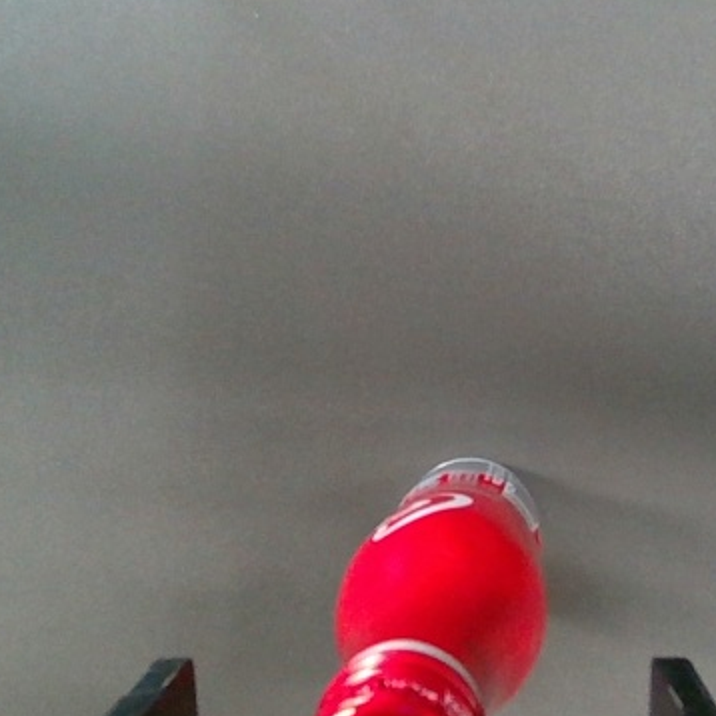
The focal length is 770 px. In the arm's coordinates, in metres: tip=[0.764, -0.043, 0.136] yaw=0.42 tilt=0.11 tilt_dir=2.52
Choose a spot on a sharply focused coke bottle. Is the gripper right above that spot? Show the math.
Sharply focused coke bottle: pixel (443, 601)
Where the gripper would land: (414, 671)
Offset right in the picture ≈ 0.007 m
Offset up in the picture ≈ 0.015 m
Picture right, in the arm's axes = (cos(yaw), sin(yaw)) = (cos(0.42), sin(0.42)) = (0.913, 0.408)
Picture up, in the arm's axes = (-sin(yaw), cos(yaw)) = (-0.408, 0.913)
Move = offset right × picture right + offset up × picture up = 0.007 × (0.913, 0.408) + 0.015 × (-0.408, 0.913) = (0.000, 0.017) m
Target = tip + move = (0.764, -0.043) + (0.000, 0.017) = (0.764, -0.026) m
Length of the move = √(0.000² + 0.017²) = 0.017 m
Lined up (within 0.02 m)? 0.017 < 0.02, so yes
